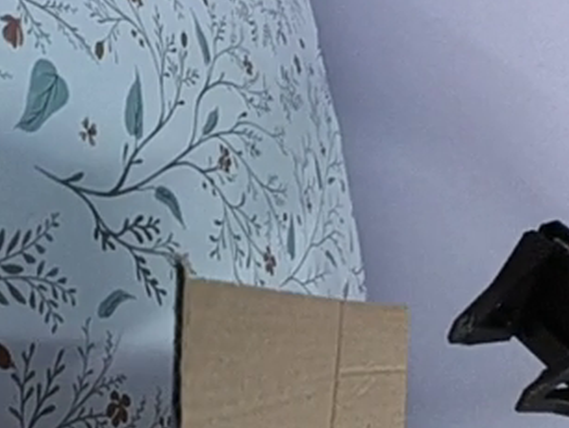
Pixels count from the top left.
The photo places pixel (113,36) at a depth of two hundred forty-eight millimetres.
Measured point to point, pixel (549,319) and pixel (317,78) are three hundred twenty-five millimetres apart.
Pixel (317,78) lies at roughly five hundred eighty-three millimetres from the camera.
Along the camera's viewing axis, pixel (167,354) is two hundred fifty-four millimetres out.
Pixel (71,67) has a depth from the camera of two hundred seventeen millimetres.
